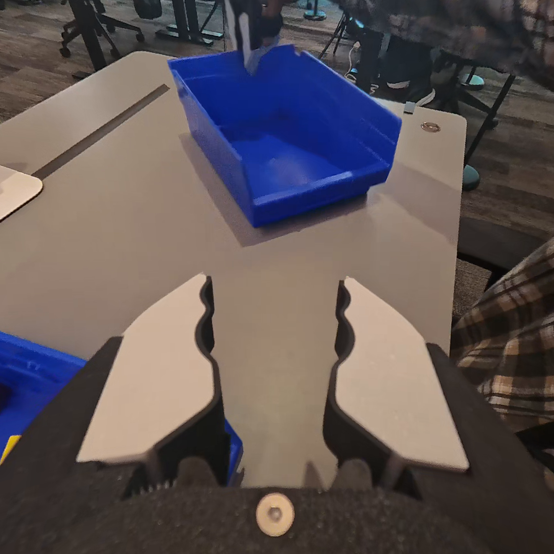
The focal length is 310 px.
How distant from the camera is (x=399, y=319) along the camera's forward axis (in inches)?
3.92

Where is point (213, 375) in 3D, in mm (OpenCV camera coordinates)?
(-16, 26, 77)

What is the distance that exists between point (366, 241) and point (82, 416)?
383mm

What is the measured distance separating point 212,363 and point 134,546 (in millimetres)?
42

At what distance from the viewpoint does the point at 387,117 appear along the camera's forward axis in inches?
16.27

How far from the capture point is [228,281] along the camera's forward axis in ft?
1.17

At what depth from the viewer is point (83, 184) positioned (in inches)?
18.12

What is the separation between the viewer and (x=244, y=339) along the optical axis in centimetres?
31.0

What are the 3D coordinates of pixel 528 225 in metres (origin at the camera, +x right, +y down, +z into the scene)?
(1.262, -0.247, 1.564)

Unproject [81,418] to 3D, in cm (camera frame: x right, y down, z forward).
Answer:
(-4.3, 3.1, 6.5)

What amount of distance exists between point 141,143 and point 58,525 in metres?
0.58

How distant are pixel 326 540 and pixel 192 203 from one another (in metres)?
0.44

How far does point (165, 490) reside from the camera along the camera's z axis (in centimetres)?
4.9

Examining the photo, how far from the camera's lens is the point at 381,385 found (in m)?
0.07

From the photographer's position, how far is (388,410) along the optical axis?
6.8 centimetres

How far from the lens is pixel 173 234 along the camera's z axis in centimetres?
40.2

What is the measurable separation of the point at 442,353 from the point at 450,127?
0.66 m

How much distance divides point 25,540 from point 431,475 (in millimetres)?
71
